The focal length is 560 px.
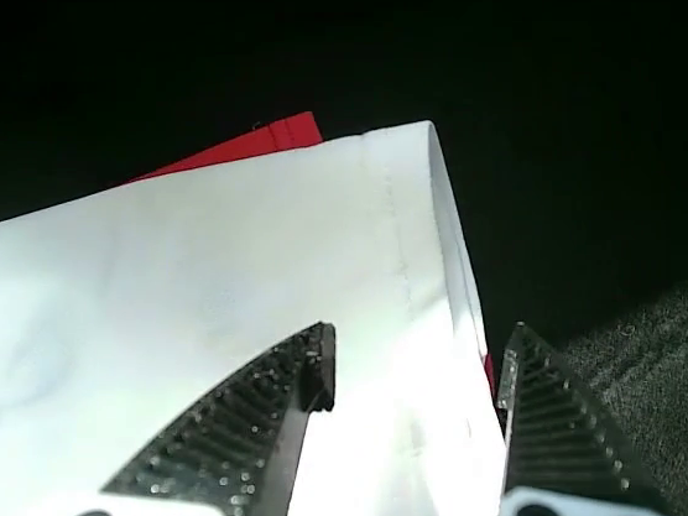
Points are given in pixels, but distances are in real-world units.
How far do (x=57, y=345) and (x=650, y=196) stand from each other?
9.54 inches

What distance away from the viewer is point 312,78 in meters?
0.242

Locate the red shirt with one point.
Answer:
[236, 149]

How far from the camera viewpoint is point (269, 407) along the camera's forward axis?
10.5 cm

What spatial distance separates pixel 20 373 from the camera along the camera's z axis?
0.689 feet

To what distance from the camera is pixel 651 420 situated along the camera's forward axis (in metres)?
0.219

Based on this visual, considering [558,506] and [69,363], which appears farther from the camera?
[69,363]

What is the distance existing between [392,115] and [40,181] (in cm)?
14.9

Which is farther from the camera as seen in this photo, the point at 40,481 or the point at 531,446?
the point at 40,481

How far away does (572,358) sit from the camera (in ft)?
0.732

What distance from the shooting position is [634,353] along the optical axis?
0.734ft

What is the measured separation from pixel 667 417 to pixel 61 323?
23.5 cm

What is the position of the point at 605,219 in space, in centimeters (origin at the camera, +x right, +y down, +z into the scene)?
(10.8, -1.6, 23.3)

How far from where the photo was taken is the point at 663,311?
22.6 cm

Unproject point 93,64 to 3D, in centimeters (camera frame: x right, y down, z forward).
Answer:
(-10.7, -8.3, 24.2)

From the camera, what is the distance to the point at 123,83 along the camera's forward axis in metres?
0.241

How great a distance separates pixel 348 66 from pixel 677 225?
0.153m
